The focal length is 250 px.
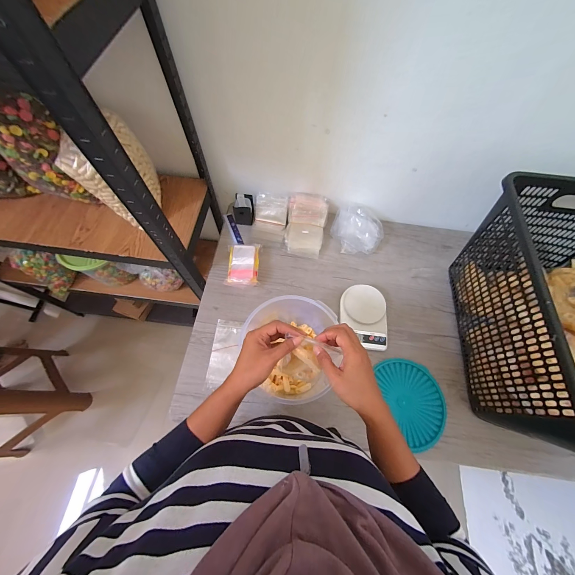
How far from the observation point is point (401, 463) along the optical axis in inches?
13.51

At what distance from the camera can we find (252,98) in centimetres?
61.7

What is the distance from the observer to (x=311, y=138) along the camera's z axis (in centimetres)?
64.3

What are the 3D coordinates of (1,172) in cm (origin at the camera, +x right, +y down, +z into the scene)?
(-77.0, -30.9, 67.4)

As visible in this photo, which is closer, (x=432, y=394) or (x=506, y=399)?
(x=506, y=399)

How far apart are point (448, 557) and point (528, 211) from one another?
702mm

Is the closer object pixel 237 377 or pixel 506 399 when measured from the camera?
pixel 237 377

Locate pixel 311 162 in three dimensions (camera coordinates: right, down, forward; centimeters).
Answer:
(6.9, -35.5, 71.1)

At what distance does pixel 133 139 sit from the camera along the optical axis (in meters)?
0.593

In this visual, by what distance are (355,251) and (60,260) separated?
0.976 metres

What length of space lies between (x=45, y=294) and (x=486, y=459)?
1.907m

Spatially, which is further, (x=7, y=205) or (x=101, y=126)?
(x=7, y=205)

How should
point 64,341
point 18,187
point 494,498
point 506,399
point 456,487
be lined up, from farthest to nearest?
1. point 64,341
2. point 456,487
3. point 494,498
4. point 18,187
5. point 506,399

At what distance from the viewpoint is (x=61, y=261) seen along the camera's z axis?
0.840 m

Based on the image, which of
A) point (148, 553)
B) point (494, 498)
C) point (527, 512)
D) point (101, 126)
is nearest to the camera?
point (148, 553)

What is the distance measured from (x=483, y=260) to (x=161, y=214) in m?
0.744

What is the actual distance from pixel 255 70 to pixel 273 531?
2.570 feet

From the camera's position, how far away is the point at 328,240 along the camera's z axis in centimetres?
81.7

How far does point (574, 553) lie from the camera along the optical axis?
0.675 meters

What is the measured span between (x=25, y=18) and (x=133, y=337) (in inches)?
69.35

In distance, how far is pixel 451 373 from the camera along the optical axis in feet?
2.146

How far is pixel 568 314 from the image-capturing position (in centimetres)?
55.0

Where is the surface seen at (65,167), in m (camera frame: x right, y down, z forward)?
(-0.475, -0.256, 0.536)
